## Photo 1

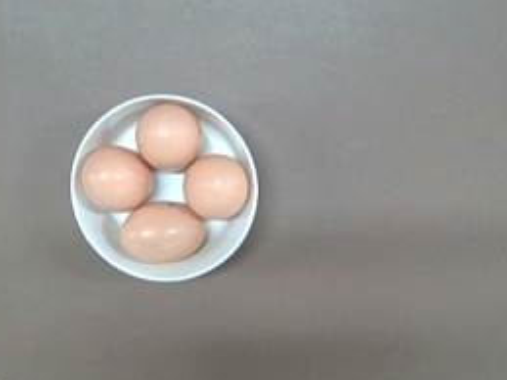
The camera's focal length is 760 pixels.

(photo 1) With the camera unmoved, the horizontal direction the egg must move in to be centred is right.
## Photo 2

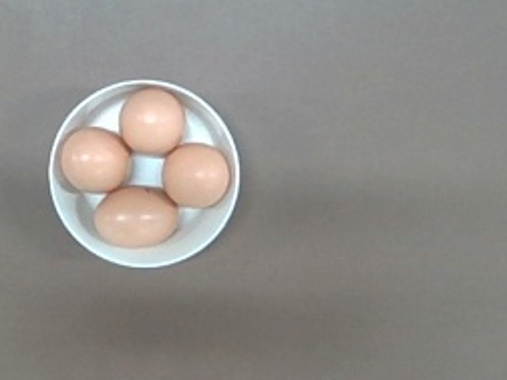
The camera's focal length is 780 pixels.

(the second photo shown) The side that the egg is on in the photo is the left.
